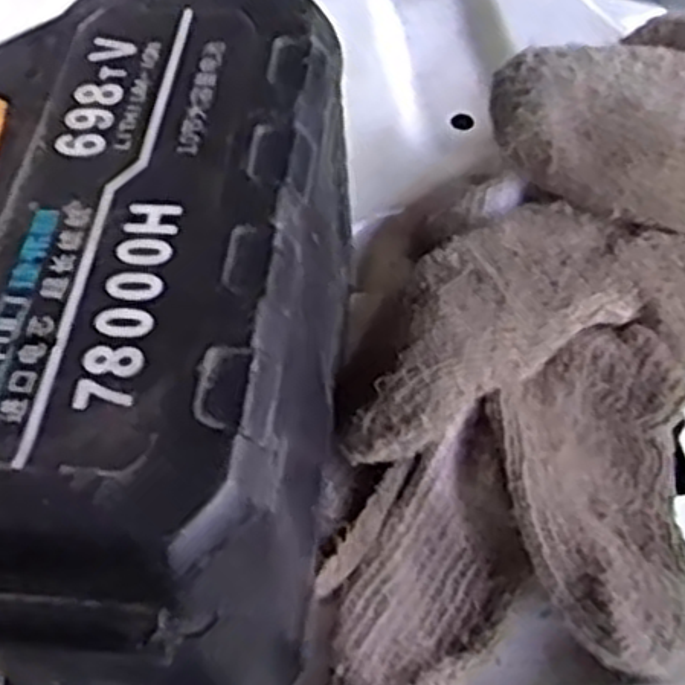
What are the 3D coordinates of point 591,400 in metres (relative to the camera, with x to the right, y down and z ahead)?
(0.047, 0.011, 0.201)

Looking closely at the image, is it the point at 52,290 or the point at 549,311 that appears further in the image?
the point at 549,311

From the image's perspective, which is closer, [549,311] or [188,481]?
[188,481]

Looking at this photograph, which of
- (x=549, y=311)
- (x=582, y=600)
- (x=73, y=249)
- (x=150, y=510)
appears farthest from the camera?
(x=549, y=311)

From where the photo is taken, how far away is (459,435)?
0.201 m

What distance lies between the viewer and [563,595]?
0.182 metres

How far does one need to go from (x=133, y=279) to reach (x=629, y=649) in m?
0.101

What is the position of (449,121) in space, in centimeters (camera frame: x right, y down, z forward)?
(2.8, -5.8, 26.5)

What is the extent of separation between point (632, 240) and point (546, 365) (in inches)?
1.40

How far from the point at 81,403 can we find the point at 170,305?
1.8 centimetres

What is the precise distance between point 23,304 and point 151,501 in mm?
36

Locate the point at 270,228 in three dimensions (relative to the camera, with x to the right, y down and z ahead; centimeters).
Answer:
(-1.0, -1.6, 14.3)

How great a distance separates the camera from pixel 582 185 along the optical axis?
218 mm

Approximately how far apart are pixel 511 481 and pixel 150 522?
0.285 ft

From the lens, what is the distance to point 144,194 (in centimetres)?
14.7

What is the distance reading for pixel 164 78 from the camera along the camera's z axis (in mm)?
160

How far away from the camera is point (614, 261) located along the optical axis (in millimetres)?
213

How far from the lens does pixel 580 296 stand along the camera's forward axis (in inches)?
8.08

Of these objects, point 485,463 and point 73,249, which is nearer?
point 73,249

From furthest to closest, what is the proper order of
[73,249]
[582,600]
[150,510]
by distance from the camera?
[582,600] > [73,249] > [150,510]

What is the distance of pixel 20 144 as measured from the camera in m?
0.154

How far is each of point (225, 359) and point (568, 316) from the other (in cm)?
9.4

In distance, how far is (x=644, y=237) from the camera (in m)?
0.218
